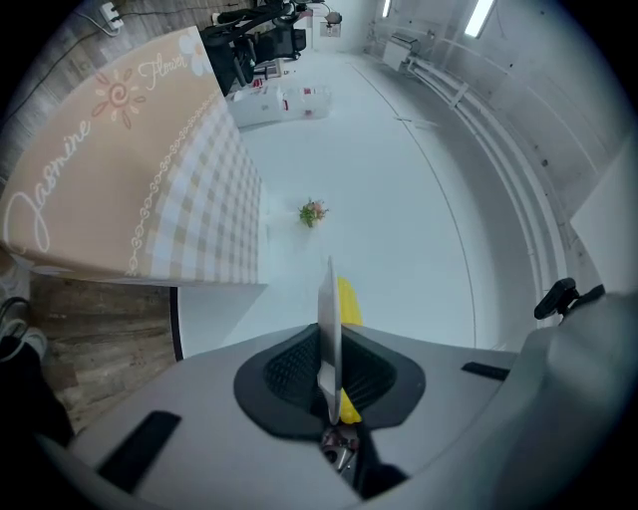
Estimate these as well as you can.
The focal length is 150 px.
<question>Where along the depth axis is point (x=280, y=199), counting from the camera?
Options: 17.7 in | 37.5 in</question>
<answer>37.5 in</answer>
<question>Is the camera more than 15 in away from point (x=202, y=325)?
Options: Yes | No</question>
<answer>Yes</answer>
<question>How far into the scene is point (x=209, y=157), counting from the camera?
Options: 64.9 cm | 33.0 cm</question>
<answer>33.0 cm</answer>
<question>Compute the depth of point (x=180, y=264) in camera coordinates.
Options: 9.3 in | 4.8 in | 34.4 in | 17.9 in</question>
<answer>9.3 in</answer>
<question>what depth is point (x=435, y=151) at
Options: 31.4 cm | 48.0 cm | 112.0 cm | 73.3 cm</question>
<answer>112.0 cm</answer>
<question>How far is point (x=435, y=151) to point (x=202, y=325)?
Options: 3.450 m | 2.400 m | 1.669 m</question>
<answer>2.400 m</answer>
